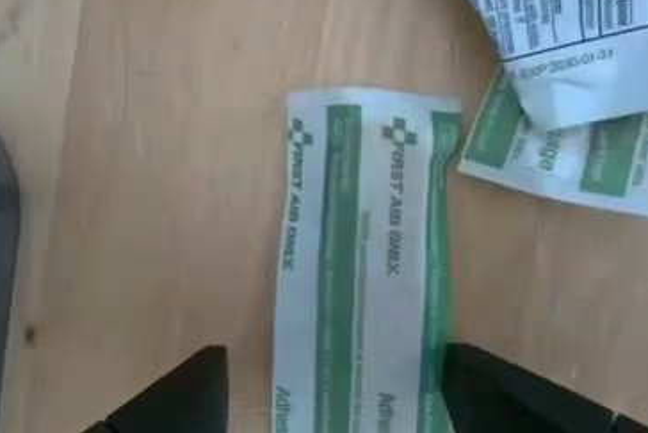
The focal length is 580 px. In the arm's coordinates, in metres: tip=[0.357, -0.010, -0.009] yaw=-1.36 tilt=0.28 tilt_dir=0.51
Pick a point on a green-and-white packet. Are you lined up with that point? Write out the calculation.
Green-and-white packet: pixel (360, 426)
Spot straight below the gripper: (333, 362)
Gap right in the picture ≈ 0.006 m
Gap up in the picture ≈ -0.011 m
Picture right, in the arm's axes = (cos(yaw), sin(yaw)) = (cos(-1.36), sin(-1.36)) = (0.209, -0.978)
Picture up, in the arm's axes = (-sin(yaw), cos(yaw)) = (0.978, 0.209)
Move = gap right · picture right + gap up · picture up = 0.006 · (0.209, -0.978) + (-0.011) · (0.978, 0.209) = (-0.010, -0.008) m
Target = tip + move = (0.357, -0.010) + (-0.010, -0.008) = (0.347, -0.018) m
Length of the move = √((-0.010)² + (-0.008)²) = 0.013 m
Lined up (within 0.02 m)? 0.013 < 0.02, so yes
